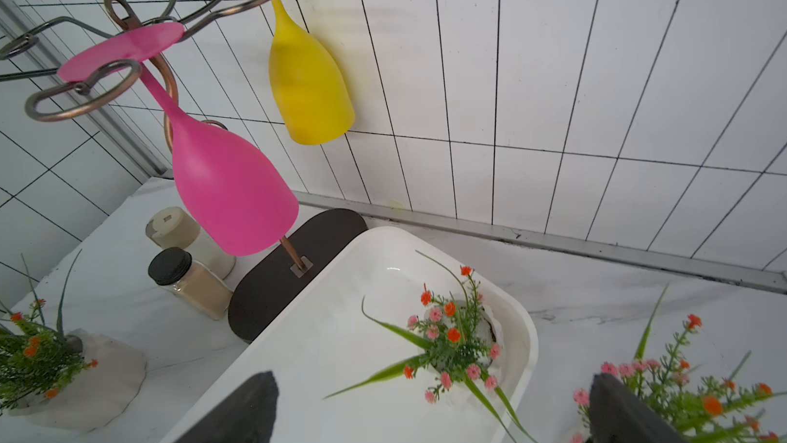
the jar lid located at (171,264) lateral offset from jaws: Left by 12.4 in
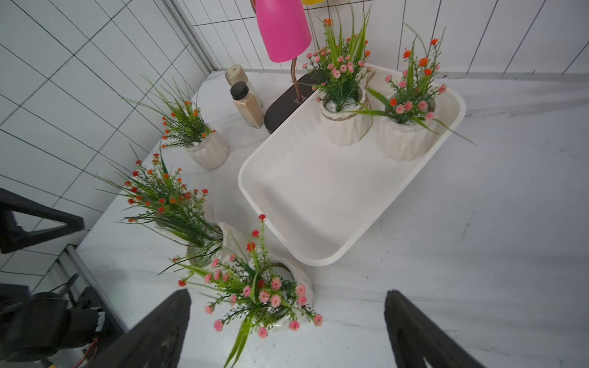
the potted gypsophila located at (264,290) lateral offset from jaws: Left by 0.9 in
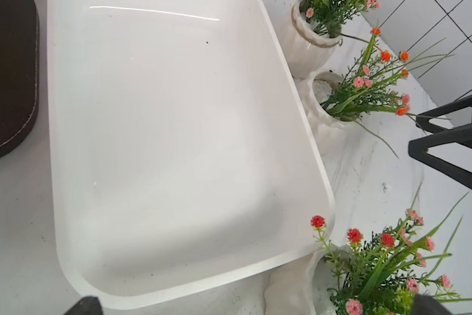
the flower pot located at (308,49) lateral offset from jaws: Right by 3.4 in
